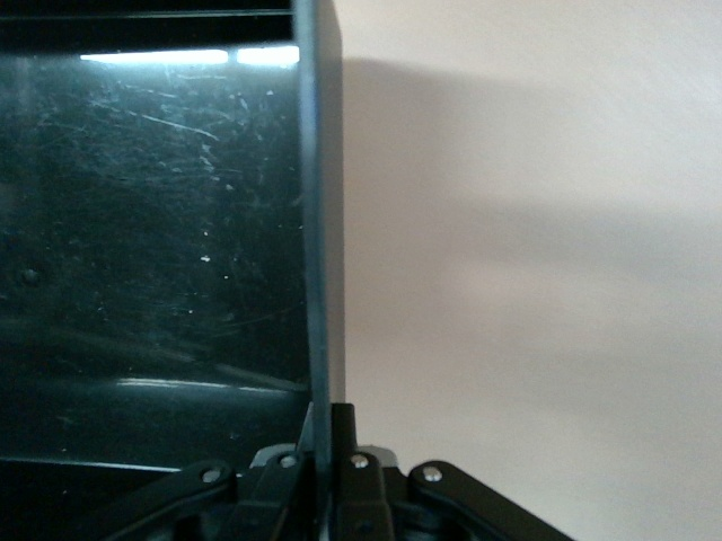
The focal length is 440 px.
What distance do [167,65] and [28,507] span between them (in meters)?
0.218

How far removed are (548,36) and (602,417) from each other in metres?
0.220

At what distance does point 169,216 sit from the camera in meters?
0.205

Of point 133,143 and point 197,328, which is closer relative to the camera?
point 133,143

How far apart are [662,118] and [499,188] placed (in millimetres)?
84

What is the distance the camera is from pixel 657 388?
0.258m

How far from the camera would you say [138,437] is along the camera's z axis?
0.234m

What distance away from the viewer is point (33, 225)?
0.693ft

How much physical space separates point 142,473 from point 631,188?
298 mm

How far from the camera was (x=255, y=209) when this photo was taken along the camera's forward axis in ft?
0.662

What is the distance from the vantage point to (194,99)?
0.619 feet

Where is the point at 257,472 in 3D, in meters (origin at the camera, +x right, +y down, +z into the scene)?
(-0.028, 0.053, 0.115)

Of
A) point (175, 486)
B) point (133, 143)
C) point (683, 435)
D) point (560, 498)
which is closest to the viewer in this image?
point (175, 486)

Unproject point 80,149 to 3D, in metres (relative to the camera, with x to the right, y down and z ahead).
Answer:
(-0.130, -0.057, 0.198)

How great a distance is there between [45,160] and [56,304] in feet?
0.239

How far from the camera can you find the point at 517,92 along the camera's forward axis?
216 mm

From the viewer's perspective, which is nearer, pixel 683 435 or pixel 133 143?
pixel 133 143

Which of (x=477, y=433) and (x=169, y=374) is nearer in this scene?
(x=169, y=374)

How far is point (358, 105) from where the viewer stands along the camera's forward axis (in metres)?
0.225

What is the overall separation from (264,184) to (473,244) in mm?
117

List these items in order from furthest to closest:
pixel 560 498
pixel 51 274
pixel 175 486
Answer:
pixel 560 498 → pixel 51 274 → pixel 175 486

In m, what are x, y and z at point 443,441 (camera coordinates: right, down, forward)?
(0.052, 0.110, 0.283)

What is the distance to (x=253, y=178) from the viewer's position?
19.8 centimetres
